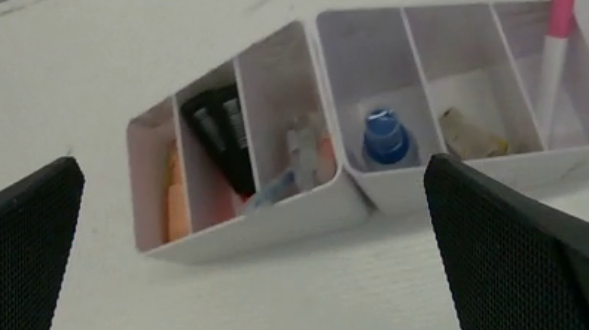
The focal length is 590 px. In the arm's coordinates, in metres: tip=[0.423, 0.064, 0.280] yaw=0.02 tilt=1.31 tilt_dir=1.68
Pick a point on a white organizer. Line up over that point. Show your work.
White organizer: pixel (417, 63)
Spot straight below the gripper: (386, 274)
Gap right in the picture: about 0.039 m
Gap up in the picture: about 0.095 m
Picture right, in the arm's axes = (cos(yaw), sin(yaw)) = (cos(0.02), sin(0.02)) = (1.000, 0.020)
Picture up, in the arm's axes = (-sin(yaw), cos(yaw)) = (-0.020, 1.000)
Move = gap right * picture right + gap up * picture up = 0.039 * (1.000, 0.020) + 0.095 * (-0.020, 1.000) = (0.037, 0.096) m
New position = tip + move = (0.423, 0.064) + (0.037, 0.096) = (0.460, 0.160) m
Length of the move = sqrt(0.037^2 + 0.096^2) = 0.103 m
Lined up to begin with (within 0.02 m)? 0.103 >= 0.02, so no
